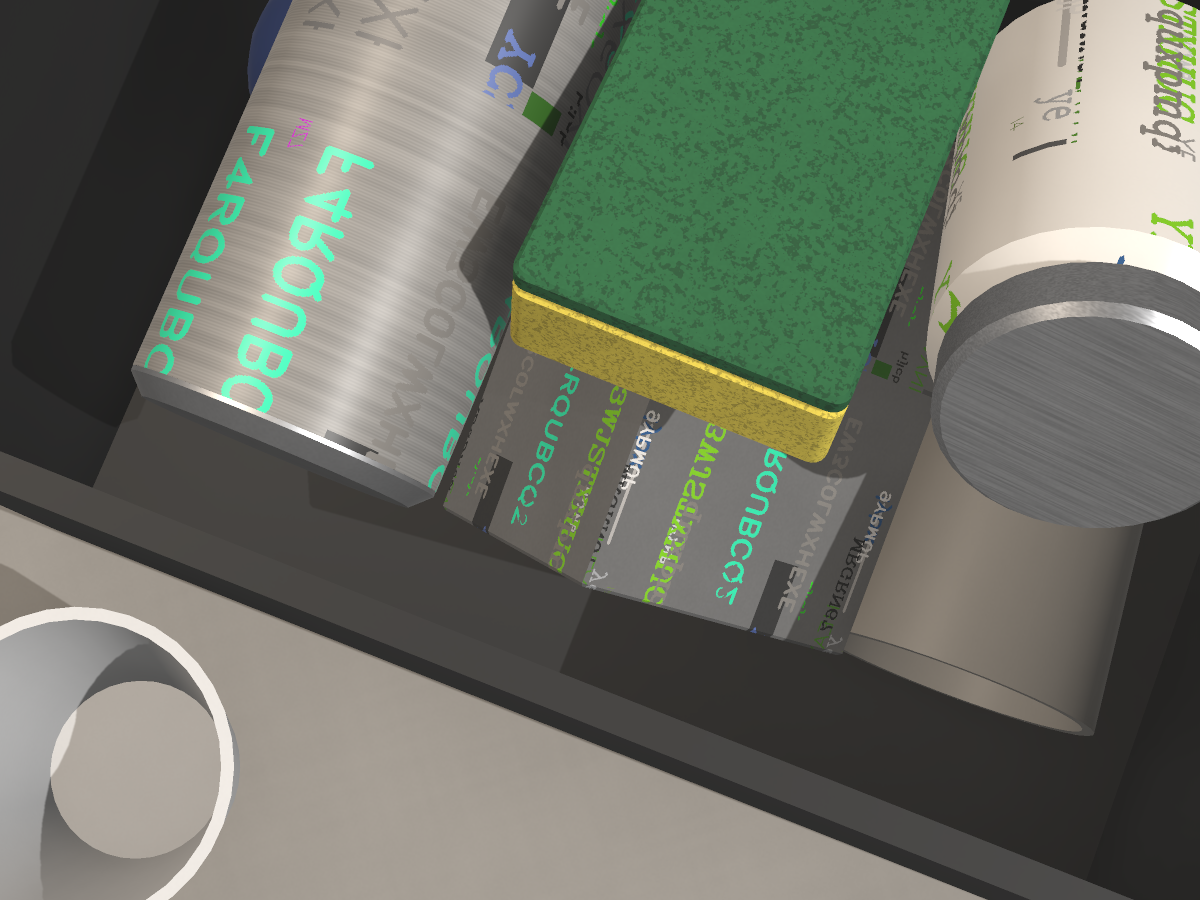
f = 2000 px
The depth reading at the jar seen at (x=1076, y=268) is 371 mm.
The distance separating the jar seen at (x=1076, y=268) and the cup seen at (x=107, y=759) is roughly 298 mm.
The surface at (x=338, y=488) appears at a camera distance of 547 mm.
